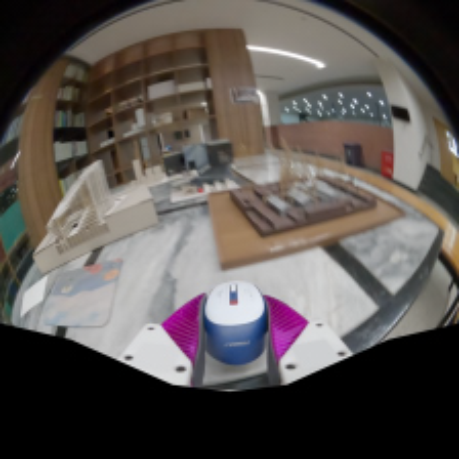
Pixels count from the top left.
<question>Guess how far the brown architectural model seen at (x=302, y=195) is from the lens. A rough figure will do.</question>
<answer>~454 mm</answer>
